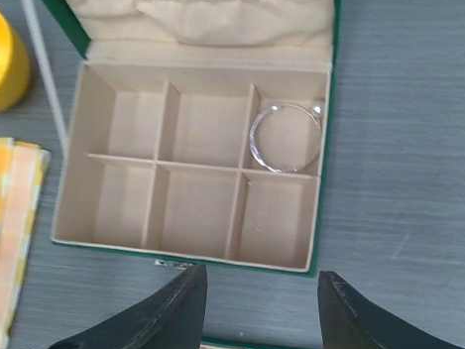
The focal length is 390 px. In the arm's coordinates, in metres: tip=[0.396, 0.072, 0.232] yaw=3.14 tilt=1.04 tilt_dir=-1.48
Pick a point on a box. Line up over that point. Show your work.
Box: at (163, 180)
Spot straight below the gripper: (298, 287)
Error right in the picture ~ -0.127 m
Error up in the picture ~ 0.100 m
Picture right, in the arm's axes = (cos(yaw), sin(yaw)) = (cos(3.14), sin(3.14)) = (-1.000, 0.002)
Picture up, in the arm's axes = (-sin(yaw), cos(yaw)) = (-0.002, -1.000)
Move = error right * picture right + error up * picture up = -0.127 * (-1.000, 0.002) + 0.100 * (-0.002, -1.000) = (0.127, -0.100) m
Target = tip + move = (0.396, 0.072) + (0.127, -0.100) = (0.523, -0.028) m
Length of the move = sqrt(0.127**2 + (-0.100)**2) = 0.162 m
Already lined up (within 0.02 m)? 0.162 >= 0.02, so no
